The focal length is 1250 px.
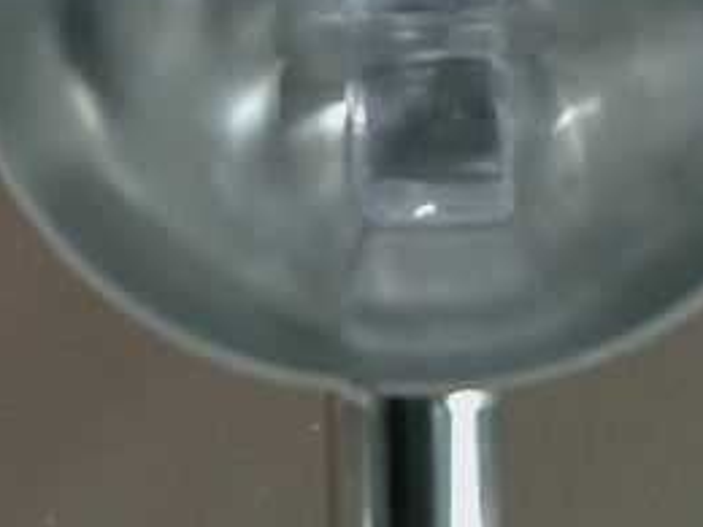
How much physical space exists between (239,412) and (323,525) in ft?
0.11

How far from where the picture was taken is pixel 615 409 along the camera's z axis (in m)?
0.30

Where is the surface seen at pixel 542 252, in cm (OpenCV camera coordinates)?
(1.9, -0.1, 12.9)

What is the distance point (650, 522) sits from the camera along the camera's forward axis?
29.8cm

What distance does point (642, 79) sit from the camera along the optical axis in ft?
0.46

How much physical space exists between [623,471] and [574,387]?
0.02 meters

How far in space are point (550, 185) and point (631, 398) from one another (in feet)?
0.58

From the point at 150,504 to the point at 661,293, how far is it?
18.9 cm

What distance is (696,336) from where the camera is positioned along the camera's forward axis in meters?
0.30

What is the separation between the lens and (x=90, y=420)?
0.31 m

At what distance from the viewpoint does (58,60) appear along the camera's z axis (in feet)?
0.43

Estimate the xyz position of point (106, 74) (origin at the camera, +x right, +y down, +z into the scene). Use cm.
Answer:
(-2.6, -2.0, 13.2)

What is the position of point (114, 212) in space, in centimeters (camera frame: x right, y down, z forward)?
(-2.5, -0.5, 13.1)

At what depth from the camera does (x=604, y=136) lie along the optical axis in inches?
5.38

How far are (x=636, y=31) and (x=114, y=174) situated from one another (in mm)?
60

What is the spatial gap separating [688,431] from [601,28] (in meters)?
0.18

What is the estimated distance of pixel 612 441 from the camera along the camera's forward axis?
0.30m

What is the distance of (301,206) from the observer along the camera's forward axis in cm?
12.6
